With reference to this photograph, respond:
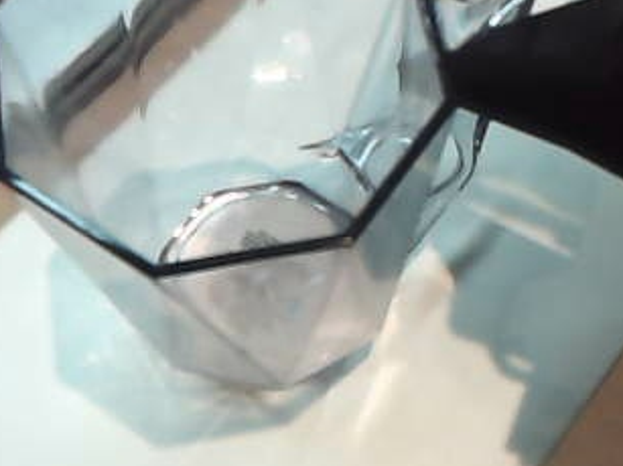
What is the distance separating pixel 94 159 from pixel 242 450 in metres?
0.083

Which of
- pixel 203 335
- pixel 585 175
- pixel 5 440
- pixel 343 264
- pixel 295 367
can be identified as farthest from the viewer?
pixel 585 175

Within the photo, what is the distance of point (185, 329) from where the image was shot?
17.7 centimetres

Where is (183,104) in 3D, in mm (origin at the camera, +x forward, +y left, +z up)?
(218, 29, 30)

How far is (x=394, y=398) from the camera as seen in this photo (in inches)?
9.34

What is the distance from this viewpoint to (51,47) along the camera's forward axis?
0.175m

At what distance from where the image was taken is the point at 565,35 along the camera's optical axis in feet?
0.565

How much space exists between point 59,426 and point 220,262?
0.379 feet

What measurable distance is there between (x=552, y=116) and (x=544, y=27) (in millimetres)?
21

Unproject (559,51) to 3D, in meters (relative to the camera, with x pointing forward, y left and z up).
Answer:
(0.173, -0.046, 0.034)

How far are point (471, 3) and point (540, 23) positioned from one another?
0.63 inches

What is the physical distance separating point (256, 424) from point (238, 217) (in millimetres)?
55

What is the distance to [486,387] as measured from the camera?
0.779 feet

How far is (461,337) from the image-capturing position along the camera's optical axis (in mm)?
244

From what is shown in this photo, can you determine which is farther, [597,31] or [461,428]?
[461,428]

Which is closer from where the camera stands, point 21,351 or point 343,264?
point 343,264

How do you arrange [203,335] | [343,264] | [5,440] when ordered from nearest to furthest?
[343,264]
[203,335]
[5,440]

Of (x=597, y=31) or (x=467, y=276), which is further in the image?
(x=467, y=276)

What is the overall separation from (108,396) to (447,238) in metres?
0.101

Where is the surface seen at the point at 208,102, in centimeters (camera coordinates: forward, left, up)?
(22.1, 2.4, 3.0)

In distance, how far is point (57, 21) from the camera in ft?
0.569

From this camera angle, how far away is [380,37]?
18.8cm

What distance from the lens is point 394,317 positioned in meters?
0.246
